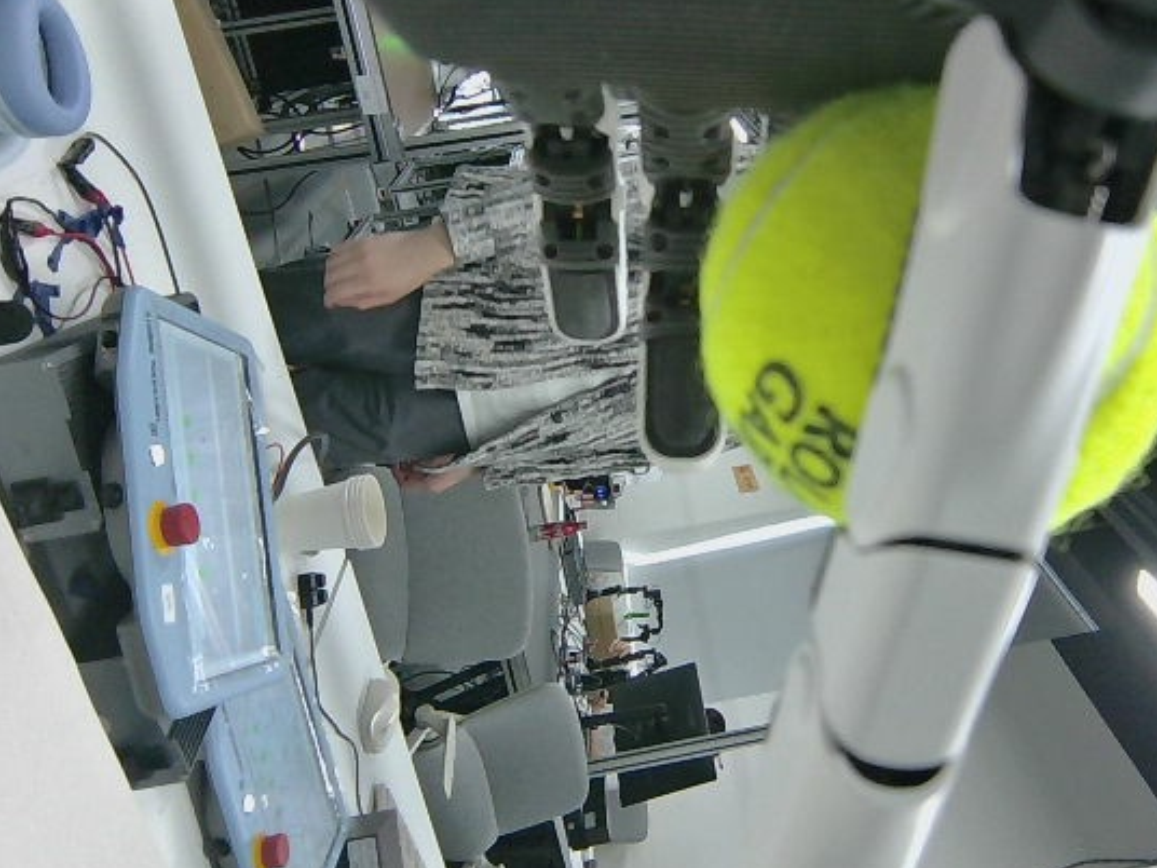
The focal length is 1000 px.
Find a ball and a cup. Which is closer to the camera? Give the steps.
Ball: pixel (804, 264), depth ≈ 9.5 cm
Cup: pixel (337, 514), depth ≈ 107.5 cm
Compare the depths: 9.5 < 107.5
Closer to the camera: ball
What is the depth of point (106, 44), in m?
0.940
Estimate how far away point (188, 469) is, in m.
0.739
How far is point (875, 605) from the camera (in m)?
0.089
